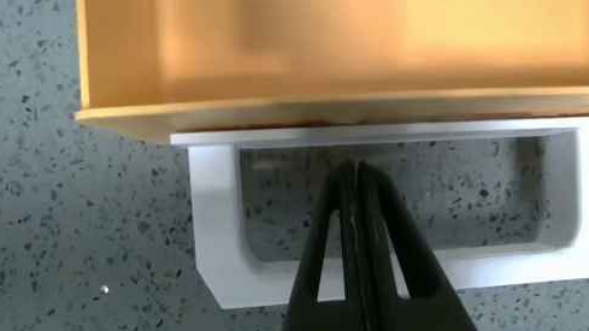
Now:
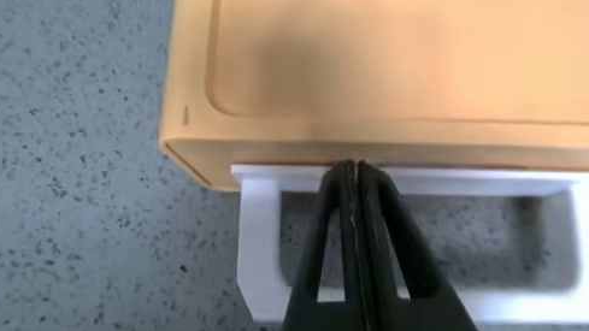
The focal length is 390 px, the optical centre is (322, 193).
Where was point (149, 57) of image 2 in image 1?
out of view
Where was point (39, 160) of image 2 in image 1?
out of view
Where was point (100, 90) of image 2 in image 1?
out of view
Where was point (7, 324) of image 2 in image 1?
out of view
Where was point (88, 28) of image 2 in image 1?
out of view
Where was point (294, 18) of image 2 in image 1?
out of view
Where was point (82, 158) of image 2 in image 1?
out of view
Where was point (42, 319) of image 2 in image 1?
out of view
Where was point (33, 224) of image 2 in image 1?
out of view
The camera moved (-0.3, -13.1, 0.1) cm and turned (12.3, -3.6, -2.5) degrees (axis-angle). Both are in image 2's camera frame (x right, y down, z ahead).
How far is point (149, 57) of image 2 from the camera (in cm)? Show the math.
Match in image 1: out of view, so can't triangulate
Depth ≈ 20.7 cm
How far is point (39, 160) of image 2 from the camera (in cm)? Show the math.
Match in image 1: out of view, so can't triangulate
Depth ≈ 19.2 cm
